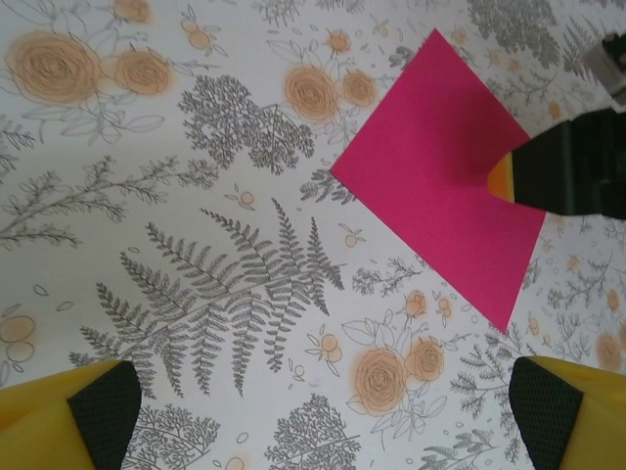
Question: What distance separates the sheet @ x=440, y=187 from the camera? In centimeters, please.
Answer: 30

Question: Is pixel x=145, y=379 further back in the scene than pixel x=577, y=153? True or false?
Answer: false

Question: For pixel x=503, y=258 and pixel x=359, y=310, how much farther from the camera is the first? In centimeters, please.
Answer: 7

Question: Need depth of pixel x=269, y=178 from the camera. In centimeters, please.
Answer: 23

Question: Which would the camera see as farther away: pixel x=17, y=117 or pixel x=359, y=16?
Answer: pixel x=359, y=16

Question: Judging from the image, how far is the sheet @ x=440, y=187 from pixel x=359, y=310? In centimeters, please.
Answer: 12

